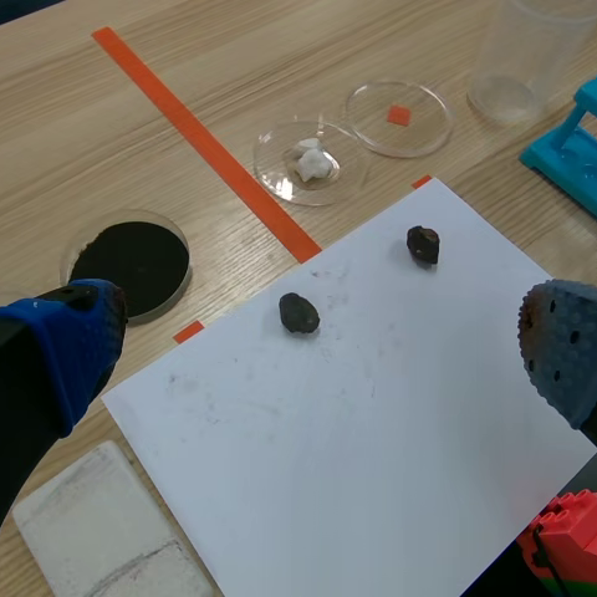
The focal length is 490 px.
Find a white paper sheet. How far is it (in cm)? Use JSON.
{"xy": [370, 457], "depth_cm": 28.8}
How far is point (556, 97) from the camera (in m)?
0.44
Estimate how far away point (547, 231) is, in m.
0.37
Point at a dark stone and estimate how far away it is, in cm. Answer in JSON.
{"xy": [297, 314], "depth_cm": 31.5}
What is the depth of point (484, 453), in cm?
29.1
